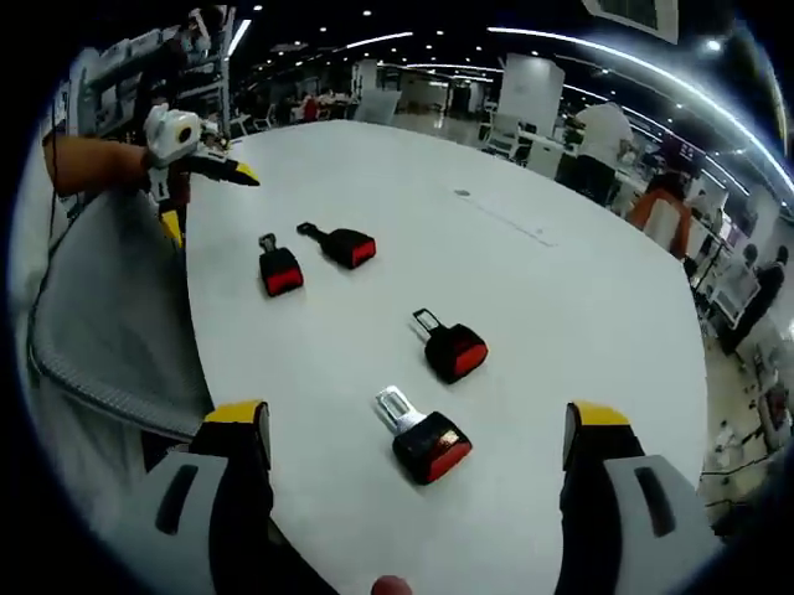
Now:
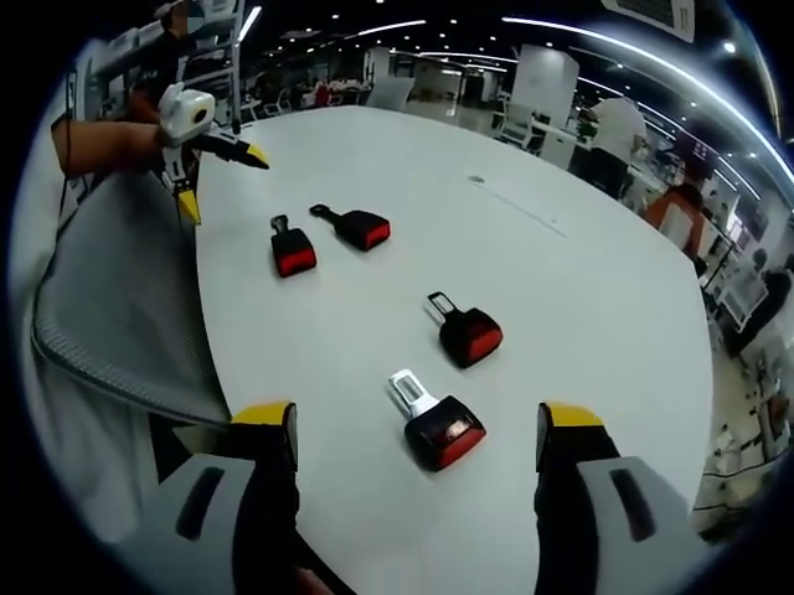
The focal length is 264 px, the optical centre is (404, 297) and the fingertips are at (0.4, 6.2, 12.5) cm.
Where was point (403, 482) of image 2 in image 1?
[392, 496]
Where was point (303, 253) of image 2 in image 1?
[290, 272]
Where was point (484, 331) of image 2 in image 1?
[469, 346]
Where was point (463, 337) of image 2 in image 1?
[448, 353]
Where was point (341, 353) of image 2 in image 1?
[328, 372]
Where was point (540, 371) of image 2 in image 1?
[527, 381]
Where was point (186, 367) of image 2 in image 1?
[179, 388]
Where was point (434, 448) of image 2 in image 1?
[422, 463]
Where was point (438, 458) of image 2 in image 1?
[426, 472]
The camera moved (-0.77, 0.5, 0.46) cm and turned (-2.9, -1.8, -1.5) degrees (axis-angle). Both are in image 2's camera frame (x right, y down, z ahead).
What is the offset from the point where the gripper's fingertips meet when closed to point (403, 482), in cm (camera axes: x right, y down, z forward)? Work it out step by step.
Match in image 1: (392, 496)
Lens distortion: too large to triangulate
Estimated depth ~ 17.3 cm
Right of the camera ~ -0.1 cm
Down from the camera ~ 14.9 cm
From the fingertips = (right, down, depth) - fingertips = (-0.1, 14.9, 17.3) - (0.4, 6.2, 12.5) = (-0.5, 8.7, 4.8) cm
Would the fingertips close on that exact spot? no
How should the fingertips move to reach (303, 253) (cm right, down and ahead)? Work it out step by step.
Match in image 1: (290, 272)
Lens distortion: small
Without the rotation = (290, 272) rotated by (2.9, 1.8, 1.5) degrees = (300, 256)
Shift in x = 300 - 303 = -3 px, too small to triangulate
Estimated depth ~ 31.1 cm
Right of the camera ~ -12.8 cm
Down from the camera ~ -5.5 cm
From the fingertips = (right, down, depth) - fingertips = (-12.8, -5.5, 31.1) - (0.4, 6.2, 12.5) = (-13.2, -11.7, 18.6) cm
Would the fingertips close on that exact spot? no
